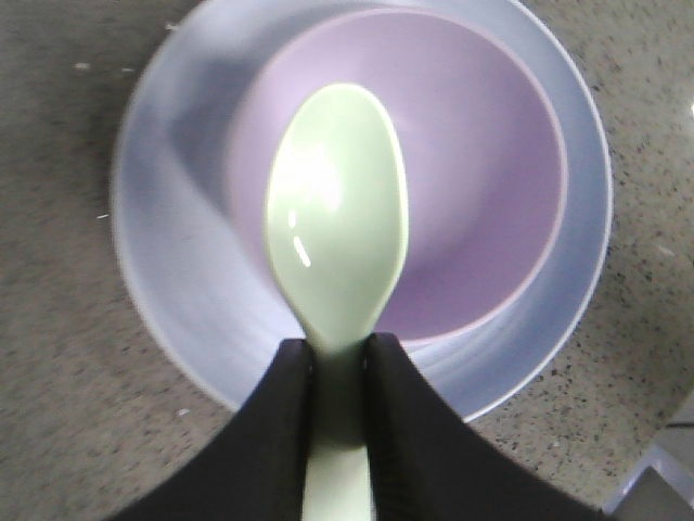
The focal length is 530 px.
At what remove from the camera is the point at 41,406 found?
0.248 metres

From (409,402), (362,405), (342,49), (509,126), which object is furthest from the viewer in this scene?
(509,126)

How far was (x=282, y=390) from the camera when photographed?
0.299 ft

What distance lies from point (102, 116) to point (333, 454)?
8.21 inches

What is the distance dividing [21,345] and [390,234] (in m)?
0.207

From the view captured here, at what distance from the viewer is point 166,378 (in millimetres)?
251

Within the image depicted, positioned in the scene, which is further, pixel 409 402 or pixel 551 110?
pixel 551 110

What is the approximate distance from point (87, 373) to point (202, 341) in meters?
0.059

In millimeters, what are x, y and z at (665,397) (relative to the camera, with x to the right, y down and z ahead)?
(162, 78, 267)

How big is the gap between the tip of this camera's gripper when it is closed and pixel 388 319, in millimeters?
92

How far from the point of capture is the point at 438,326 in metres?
0.203

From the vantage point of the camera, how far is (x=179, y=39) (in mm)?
240

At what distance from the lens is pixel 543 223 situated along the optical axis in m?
0.220

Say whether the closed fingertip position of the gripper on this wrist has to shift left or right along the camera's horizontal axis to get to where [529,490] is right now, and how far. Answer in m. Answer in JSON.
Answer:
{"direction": "right", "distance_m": 0.023}

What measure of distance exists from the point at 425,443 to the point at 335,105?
8.5 centimetres

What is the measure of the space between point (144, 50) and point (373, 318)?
204 mm

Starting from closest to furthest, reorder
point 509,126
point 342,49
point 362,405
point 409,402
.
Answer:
point 409,402
point 362,405
point 342,49
point 509,126

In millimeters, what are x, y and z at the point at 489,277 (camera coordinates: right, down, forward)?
(63, 15, 219)

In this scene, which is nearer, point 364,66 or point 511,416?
point 364,66

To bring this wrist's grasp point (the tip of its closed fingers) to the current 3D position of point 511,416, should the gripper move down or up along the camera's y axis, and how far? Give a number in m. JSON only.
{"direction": "down", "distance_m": 0.055}

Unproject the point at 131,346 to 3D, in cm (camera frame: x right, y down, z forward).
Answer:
(-9.5, 5.0, 25.1)

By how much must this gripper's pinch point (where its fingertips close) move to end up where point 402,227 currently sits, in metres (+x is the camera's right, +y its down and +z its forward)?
(0.016, -0.033, 0.006)

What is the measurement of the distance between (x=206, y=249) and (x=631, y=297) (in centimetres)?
20.9

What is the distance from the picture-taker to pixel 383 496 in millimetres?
94

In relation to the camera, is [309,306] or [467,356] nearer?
[309,306]

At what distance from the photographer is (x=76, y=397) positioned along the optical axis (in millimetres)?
249

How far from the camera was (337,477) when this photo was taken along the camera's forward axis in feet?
0.371
